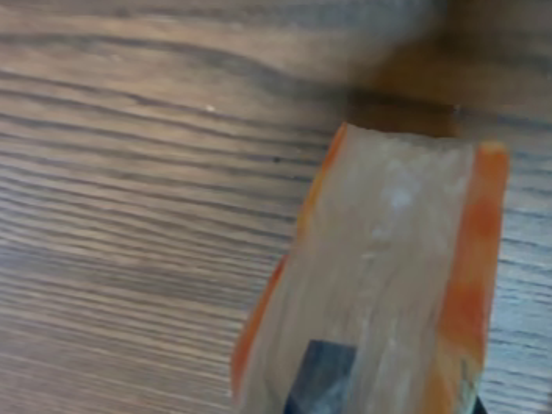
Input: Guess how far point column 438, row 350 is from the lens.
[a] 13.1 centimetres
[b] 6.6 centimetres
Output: b
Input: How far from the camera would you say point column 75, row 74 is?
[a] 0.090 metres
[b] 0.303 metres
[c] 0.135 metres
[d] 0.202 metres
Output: c
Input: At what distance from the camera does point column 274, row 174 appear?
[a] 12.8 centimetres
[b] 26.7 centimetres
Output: a
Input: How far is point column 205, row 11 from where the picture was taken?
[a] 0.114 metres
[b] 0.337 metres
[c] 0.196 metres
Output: a
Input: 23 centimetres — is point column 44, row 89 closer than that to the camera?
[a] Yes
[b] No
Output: a
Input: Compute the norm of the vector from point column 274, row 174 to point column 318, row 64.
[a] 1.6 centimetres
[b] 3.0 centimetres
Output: b
